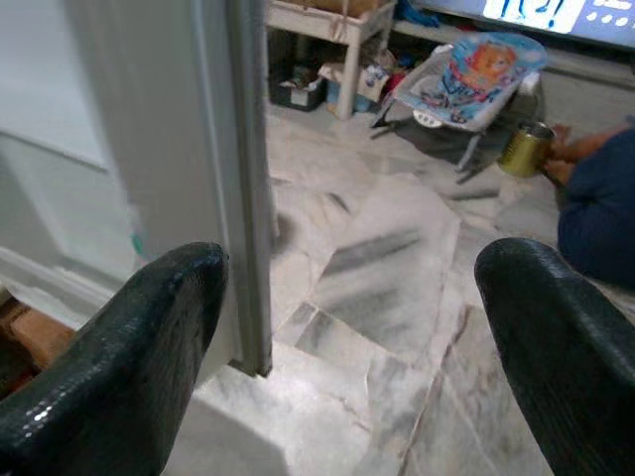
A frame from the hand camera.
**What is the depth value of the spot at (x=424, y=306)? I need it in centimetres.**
105.8

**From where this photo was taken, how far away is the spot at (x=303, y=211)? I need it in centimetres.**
128.3

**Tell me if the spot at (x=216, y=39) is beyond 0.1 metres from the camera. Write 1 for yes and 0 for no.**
1

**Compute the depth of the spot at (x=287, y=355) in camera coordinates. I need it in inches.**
36.2

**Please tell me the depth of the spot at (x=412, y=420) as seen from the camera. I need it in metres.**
0.846

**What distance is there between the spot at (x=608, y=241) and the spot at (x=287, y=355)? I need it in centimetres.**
91.1

